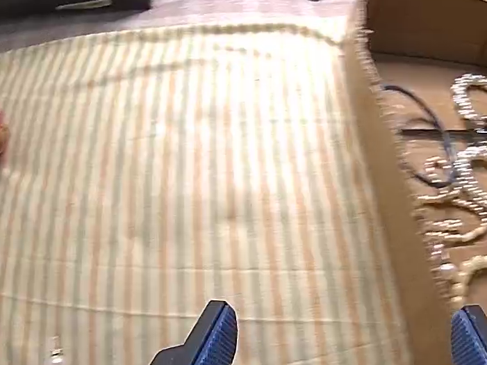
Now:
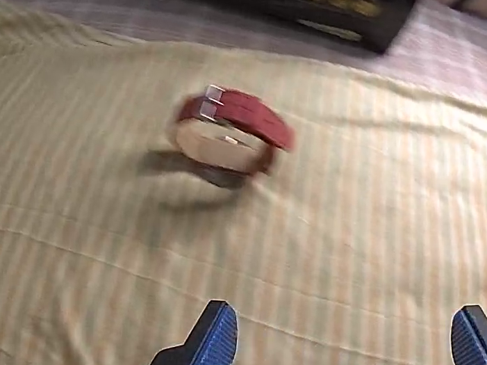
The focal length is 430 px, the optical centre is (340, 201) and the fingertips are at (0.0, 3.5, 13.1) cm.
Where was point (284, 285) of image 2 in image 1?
[16, 254]
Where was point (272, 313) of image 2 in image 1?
[7, 282]
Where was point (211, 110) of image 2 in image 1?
out of view
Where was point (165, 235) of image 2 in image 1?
out of view
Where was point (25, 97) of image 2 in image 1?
out of view
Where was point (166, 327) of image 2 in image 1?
out of view
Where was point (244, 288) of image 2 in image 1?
out of view
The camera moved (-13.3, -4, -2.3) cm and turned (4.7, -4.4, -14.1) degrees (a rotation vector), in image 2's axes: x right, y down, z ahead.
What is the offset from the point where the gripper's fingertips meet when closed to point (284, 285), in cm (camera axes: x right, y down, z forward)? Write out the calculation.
Match in image 1: (16, 254)
Lens distortion: too large to triangulate
Estimated depth ≈ 21.3 cm
Right of the camera = (x - centre x) * depth / focal length = (284 - 340) * 21.3 / 430 = -2.8 cm
Down from the camera = (y - centre y) * depth / focal length = (285 - 201) * 21.3 / 430 = 4.2 cm
Offset = (right, down, depth) - fingertips = (-2.8, 4.2, 21.3) - (0.0, 3.5, 13.1) = (-2.8, 0.7, 8.2) cm
If I closed now, would that point be between the fingertips? no
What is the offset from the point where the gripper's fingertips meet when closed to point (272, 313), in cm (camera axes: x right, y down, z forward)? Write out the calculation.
Match in image 1: (7, 282)
Lens distortion: too large to triangulate
Estimated depth ≈ 20.4 cm
Right of the camera ≈ -3.3 cm
Down from the camera ≈ 5.5 cm
Offset = (right, down, depth) - fingertips = (-3.3, 5.5, 20.4) - (0.0, 3.5, 13.1) = (-3.3, 2.0, 7.3) cm
If I closed now, would that point be between the fingertips? no
